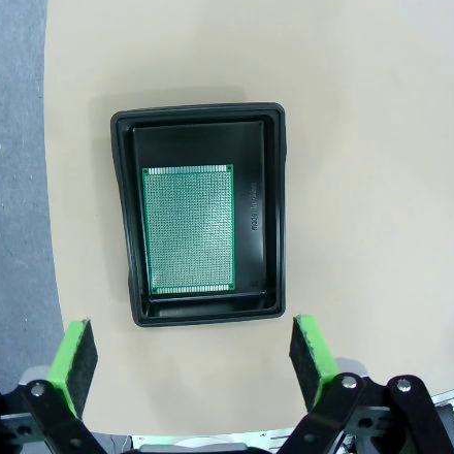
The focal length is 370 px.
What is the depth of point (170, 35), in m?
0.295
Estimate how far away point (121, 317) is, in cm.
35.2
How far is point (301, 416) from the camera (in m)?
0.395
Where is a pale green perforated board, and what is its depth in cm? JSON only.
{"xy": [189, 200], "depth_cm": 32.5}
